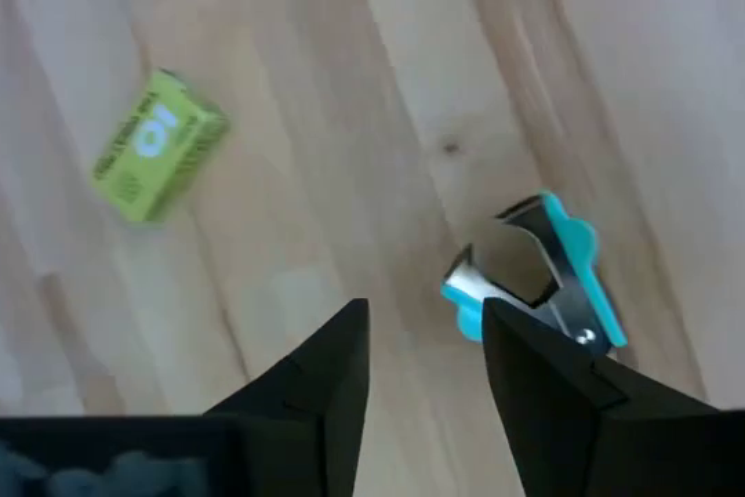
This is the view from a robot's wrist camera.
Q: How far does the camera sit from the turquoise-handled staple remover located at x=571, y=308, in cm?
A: 12.5 centimetres from the camera.
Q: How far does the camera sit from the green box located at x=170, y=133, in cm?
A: 15.7 centimetres from the camera.
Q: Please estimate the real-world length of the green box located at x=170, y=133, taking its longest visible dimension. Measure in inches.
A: 2.0 inches or so.
